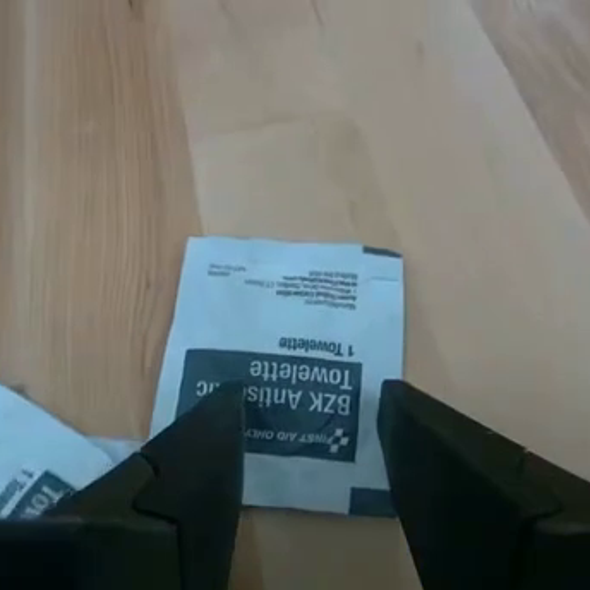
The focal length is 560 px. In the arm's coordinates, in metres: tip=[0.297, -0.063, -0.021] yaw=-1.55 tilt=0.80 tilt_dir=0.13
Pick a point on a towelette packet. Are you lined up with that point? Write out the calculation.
Towelette packet: pixel (283, 386)
Going straight down, the gripper lands at: (317, 410)
Gap right in the picture ≈ -0.006 m
Gap up in the picture ≈ 0.003 m
Picture right, in the arm's axes = (cos(yaw), sin(yaw)) = (cos(-1.55), sin(-1.55)) = (0.021, -1.000)
Picture up, in the arm's axes = (-sin(yaw), cos(yaw)) = (1.000, 0.021)
Move = gap right × picture right + gap up × picture up = -0.006 × (0.021, -1.000) + 0.003 × (1.000, 0.021) = (0.003, 0.006) m
New position = tip + move = (0.297, -0.063) + (0.003, 0.006) = (0.300, -0.057) m
Length of the move = √(0.003² + 0.006²) = 0.007 m
Lined up (within 0.02 m)? 0.007 < 0.02, so yes
